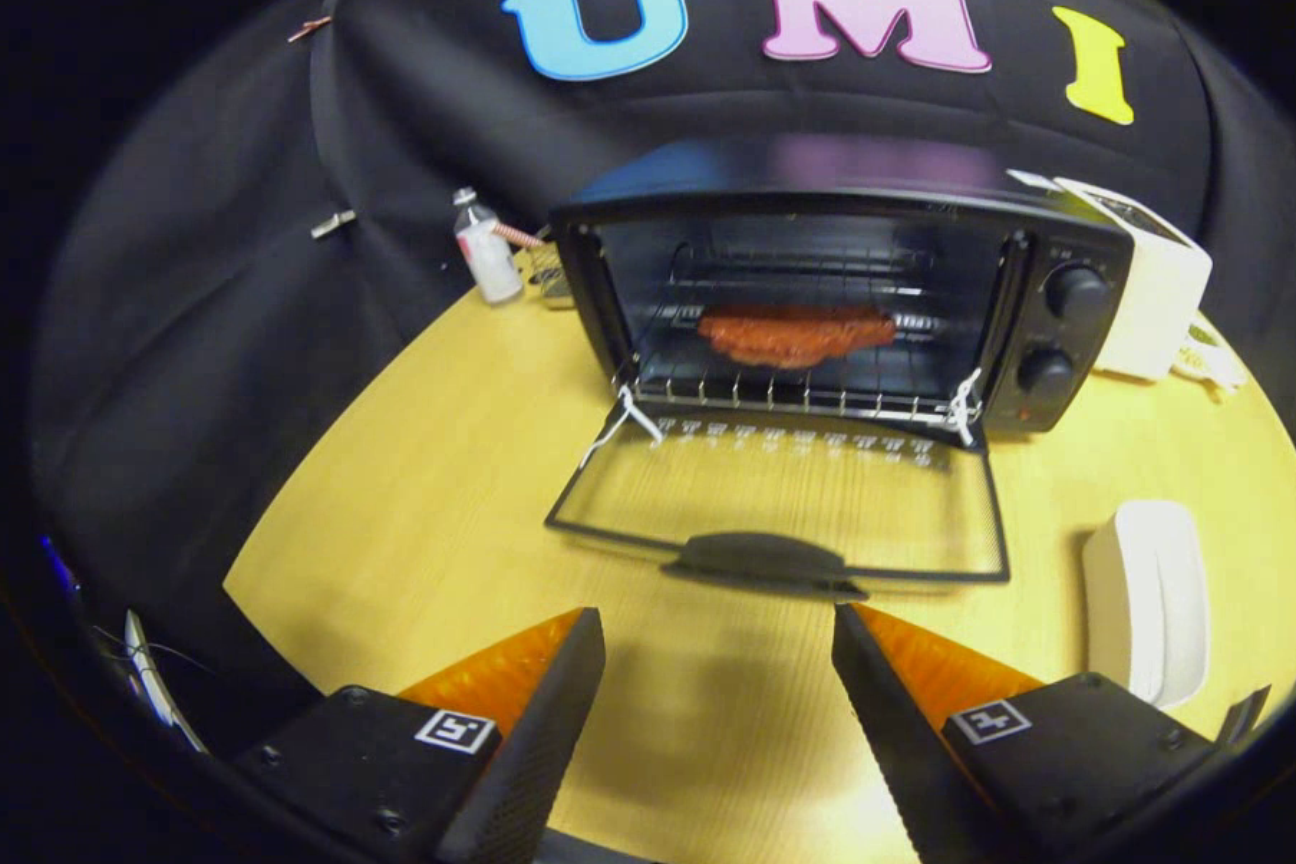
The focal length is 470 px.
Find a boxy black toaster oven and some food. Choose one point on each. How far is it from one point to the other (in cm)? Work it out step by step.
Boxy black toaster oven: at (815, 484), depth ≈ 30.5 cm
Food: at (784, 337), depth ≈ 30.0 cm
Offset in the image plane ≈ 11.3 cm
Depth offset = 30.5 - 30.0 = 0.5 cm
Straight-line distance = sqrt(offset in the image plane^2 + depth offset^2) = sqrt(11.3^2 + 0.5^2) = 11.3 cm
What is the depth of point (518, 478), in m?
0.35
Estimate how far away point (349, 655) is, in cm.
24.5
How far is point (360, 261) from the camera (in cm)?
71.2
